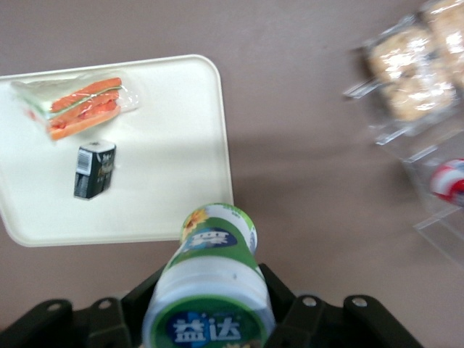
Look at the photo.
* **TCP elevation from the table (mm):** 266
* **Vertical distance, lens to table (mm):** 397
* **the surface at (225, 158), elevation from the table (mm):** 0
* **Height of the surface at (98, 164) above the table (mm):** 46
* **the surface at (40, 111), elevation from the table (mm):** 104
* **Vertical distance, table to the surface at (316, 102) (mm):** 0
